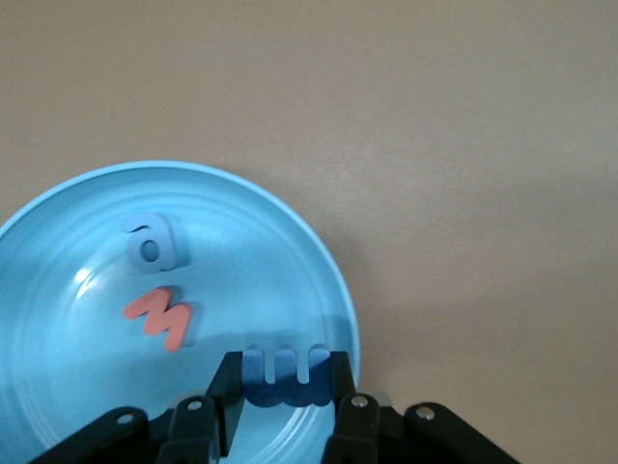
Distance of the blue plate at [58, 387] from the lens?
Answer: 0.194 m
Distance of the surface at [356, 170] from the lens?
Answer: 0.217 m
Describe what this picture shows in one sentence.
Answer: A black gripper holds a dark blue letter-shaped piece over a light blue plate that has a blue letter "a" and a reddish zigzag-shaped letter on it, all on a plain beige surface.
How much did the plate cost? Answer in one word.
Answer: Unknown
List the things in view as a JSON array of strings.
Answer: ["light blue plate", "blue letter a", "reddish zigzag-shaped letter", "dark blue letter-shaped piece", "black gripper", "beige surface"]
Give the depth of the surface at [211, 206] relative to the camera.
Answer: 0.199 m
